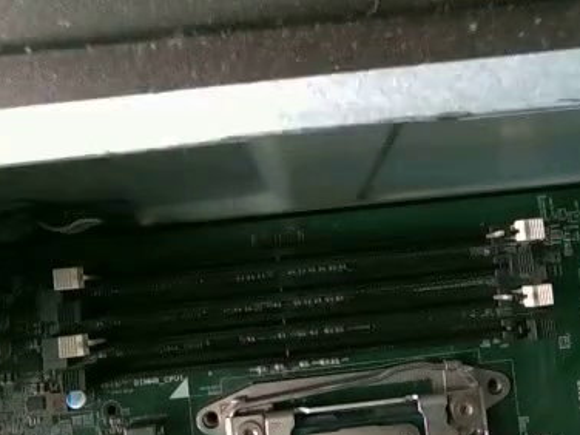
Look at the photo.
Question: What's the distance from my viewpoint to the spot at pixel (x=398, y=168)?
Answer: 0.149 metres

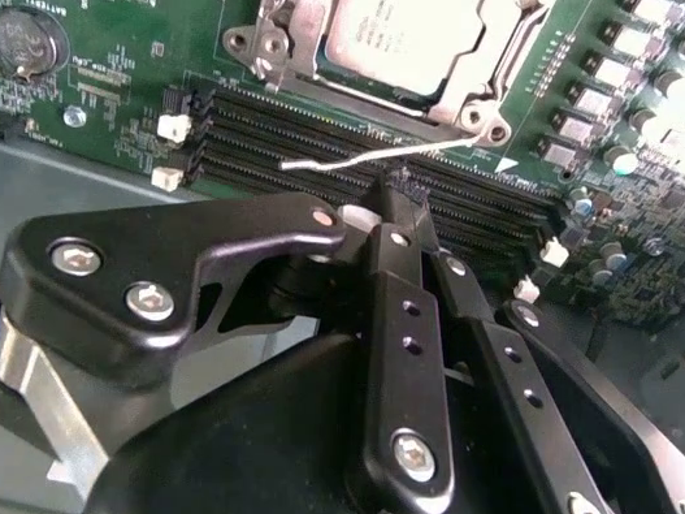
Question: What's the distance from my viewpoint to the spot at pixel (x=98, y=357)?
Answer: 0.069 metres

